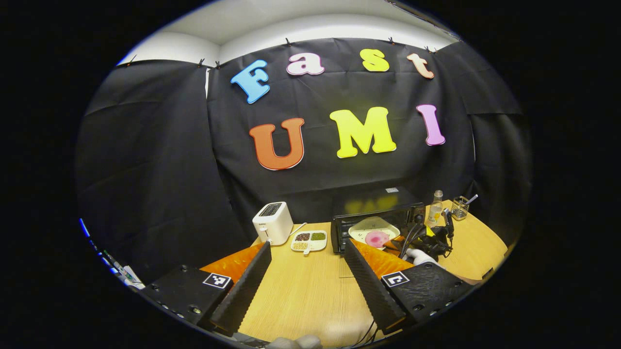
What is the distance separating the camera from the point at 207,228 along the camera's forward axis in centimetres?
64.8

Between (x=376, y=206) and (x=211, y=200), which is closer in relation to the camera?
(x=376, y=206)

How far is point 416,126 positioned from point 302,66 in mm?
786

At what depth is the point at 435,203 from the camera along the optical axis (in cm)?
46.4

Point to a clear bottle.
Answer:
[435, 208]

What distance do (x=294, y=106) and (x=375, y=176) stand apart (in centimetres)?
61.8

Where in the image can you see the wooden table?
(300, 296)

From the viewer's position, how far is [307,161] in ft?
2.657

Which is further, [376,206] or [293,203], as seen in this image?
[293,203]

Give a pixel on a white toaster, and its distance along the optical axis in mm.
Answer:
[273,222], 573 mm

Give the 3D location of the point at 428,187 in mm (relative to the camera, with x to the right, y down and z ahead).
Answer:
(729, 71, 741)

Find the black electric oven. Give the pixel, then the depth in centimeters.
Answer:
[373, 206], 49.3 centimeters

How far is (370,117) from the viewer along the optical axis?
0.737m

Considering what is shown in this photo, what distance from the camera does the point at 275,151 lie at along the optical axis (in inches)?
32.02

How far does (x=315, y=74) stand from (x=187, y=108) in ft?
2.461

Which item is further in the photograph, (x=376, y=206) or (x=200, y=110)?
(x=200, y=110)

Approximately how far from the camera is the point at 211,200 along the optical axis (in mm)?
700

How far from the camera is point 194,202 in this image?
607mm

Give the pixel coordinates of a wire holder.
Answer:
[459, 207]

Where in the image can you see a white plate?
(373, 227)

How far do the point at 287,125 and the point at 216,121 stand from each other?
424mm

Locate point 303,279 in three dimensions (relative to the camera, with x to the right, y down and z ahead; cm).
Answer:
(-1.8, 38.4, 40.7)

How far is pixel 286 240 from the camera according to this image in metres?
0.630
